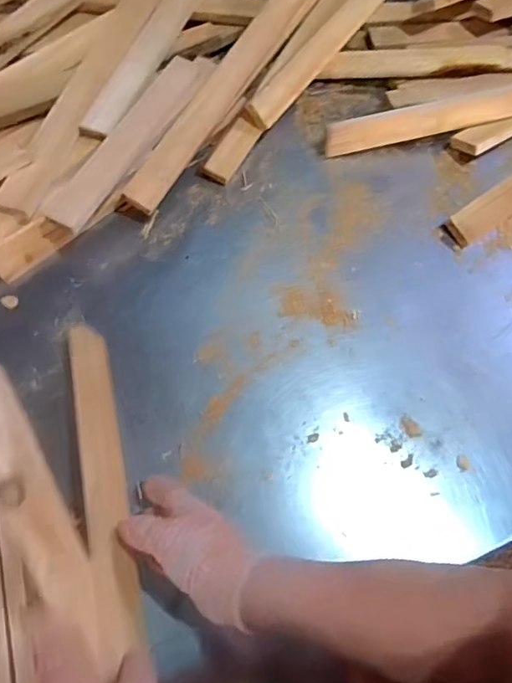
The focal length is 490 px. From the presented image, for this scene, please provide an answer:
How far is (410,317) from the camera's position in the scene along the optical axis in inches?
27.70

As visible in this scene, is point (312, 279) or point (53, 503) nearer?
point (53, 503)

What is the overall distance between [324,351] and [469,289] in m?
0.247

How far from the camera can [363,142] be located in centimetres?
78.2

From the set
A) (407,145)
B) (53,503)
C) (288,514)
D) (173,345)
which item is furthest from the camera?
(407,145)

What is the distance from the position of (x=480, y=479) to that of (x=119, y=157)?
64.9 cm

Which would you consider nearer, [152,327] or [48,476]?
[48,476]

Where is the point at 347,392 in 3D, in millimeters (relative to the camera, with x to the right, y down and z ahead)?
(118, 64, 655)

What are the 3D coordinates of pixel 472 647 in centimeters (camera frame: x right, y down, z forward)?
(13.8, 19.3, 34.4)

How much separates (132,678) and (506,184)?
79.6cm

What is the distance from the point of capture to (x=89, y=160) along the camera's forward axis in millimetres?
681

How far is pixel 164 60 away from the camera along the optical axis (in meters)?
0.766

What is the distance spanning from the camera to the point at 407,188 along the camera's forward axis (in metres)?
0.768

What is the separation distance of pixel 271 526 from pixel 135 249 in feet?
1.357

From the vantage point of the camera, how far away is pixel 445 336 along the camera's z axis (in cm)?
69.9

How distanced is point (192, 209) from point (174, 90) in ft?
0.675

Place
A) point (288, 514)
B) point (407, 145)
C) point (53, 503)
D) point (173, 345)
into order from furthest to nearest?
point (407, 145)
point (173, 345)
point (288, 514)
point (53, 503)

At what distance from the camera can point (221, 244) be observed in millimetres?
721

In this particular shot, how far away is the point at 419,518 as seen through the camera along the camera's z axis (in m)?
0.608

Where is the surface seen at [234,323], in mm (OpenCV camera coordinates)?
(-30, -26, 677)

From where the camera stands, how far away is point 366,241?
2.423 feet

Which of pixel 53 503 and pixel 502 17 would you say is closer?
pixel 53 503

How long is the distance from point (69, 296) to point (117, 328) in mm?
85
